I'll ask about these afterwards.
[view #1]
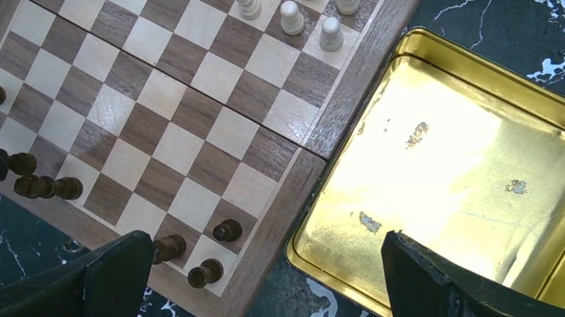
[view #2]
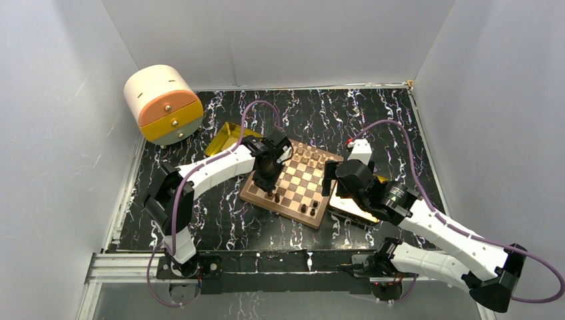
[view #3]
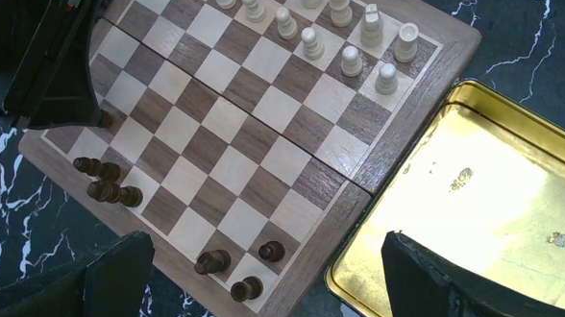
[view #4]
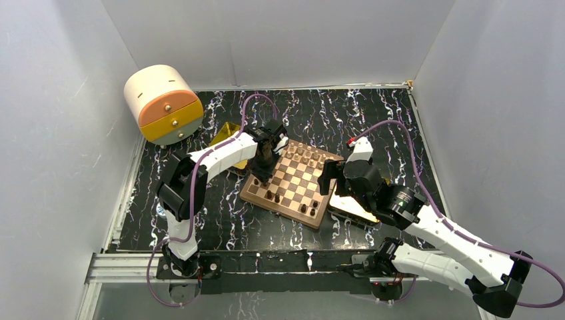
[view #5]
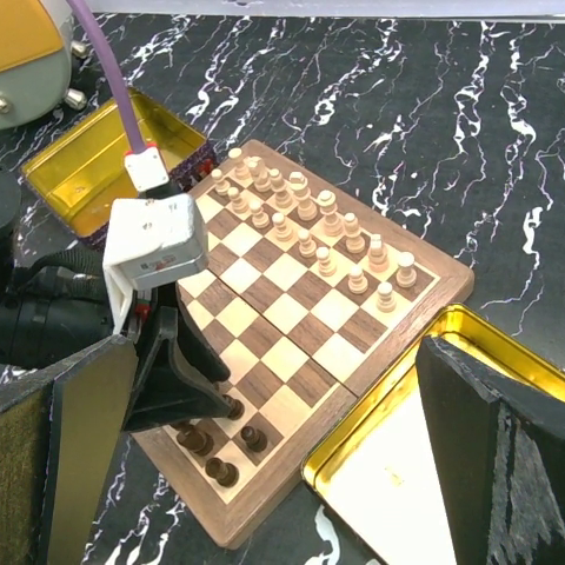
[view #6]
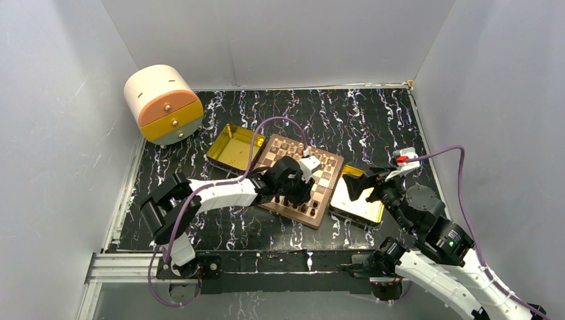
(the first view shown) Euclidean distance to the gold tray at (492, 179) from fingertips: 21 centimeters
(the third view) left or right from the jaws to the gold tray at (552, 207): right
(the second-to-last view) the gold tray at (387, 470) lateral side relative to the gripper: right
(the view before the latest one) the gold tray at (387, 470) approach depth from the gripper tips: 5 centimeters
